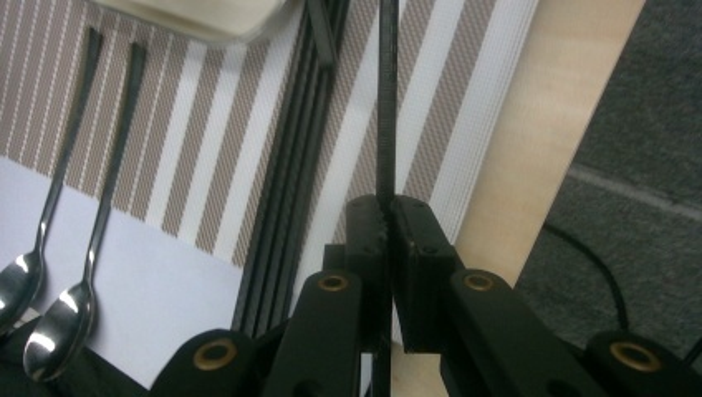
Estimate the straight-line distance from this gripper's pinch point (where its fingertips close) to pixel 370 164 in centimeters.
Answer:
4.7

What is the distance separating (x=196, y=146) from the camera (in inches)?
7.03

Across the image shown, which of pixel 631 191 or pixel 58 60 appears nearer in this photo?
pixel 58 60

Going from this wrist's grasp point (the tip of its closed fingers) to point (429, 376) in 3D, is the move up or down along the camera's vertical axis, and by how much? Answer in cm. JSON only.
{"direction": "down", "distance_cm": 7.3}

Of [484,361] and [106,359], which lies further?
[106,359]

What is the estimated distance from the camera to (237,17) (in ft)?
0.551

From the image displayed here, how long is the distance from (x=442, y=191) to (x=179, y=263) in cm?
13.5

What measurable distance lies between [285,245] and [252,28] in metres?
0.099

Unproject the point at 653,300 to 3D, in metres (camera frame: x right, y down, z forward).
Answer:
(0.557, 0.184, 0.654)

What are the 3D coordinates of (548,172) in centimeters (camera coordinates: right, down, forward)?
(8.4, -1.1, 15.0)

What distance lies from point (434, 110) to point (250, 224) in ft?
0.319

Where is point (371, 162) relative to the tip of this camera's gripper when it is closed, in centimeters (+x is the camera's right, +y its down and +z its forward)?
(0.0, -2.4, 4.1)

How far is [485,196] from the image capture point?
15.7cm

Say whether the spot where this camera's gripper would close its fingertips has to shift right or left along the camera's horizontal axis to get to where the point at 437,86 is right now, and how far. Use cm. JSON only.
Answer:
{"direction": "right", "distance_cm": 2.7}

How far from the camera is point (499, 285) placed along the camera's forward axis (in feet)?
0.228

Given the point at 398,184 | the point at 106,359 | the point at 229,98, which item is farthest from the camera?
the point at 106,359

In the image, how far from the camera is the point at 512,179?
6.06 inches

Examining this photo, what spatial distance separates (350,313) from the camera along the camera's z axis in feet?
0.203

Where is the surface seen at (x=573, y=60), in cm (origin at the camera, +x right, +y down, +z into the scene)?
(9.2, -5.7, 14.7)

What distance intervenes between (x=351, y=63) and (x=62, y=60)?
175 mm

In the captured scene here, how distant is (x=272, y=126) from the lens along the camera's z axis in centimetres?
16.6

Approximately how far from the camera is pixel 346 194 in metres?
0.156

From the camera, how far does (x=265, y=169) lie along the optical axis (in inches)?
6.60

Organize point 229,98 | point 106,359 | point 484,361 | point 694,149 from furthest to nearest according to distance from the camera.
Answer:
1. point 694,149
2. point 106,359
3. point 229,98
4. point 484,361

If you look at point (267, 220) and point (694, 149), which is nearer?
point (267, 220)

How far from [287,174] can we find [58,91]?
15.7cm

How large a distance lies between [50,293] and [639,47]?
0.905 meters
